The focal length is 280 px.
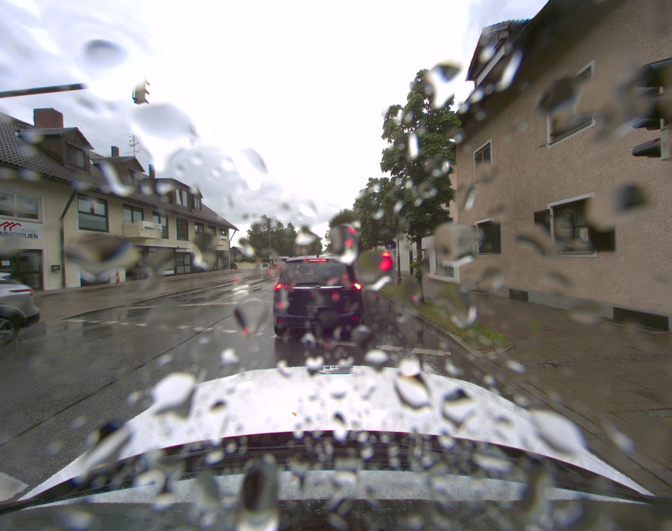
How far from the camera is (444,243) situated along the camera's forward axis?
15.6 meters

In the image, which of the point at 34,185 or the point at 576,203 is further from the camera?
the point at 34,185

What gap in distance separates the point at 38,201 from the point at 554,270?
2230 centimetres

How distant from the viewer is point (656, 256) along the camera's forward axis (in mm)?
5327

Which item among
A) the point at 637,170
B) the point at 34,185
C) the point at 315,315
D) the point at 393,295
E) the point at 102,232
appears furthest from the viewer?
the point at 102,232

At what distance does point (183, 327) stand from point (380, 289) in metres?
8.69

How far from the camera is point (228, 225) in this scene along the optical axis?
37024mm

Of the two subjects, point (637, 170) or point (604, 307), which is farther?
point (604, 307)

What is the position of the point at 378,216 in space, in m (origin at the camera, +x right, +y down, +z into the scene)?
(2.34, -2.69, 15.71)

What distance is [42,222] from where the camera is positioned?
14033mm

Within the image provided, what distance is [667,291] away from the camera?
518cm

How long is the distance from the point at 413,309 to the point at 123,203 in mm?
21724

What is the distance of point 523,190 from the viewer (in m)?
8.87

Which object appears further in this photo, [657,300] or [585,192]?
[585,192]

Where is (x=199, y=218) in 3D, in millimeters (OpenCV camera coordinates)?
(-14341, -4844, 29061)

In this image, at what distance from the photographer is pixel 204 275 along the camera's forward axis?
2914 centimetres

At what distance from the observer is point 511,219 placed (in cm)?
950

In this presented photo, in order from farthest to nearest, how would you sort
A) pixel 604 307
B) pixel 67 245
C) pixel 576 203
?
pixel 67 245, pixel 576 203, pixel 604 307

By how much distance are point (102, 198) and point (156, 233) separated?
166 inches

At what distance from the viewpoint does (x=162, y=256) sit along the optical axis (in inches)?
958

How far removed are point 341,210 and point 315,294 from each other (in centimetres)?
5430

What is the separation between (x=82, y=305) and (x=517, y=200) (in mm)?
16440

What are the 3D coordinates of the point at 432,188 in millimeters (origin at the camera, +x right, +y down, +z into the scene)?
(2473, -1945, 7277)
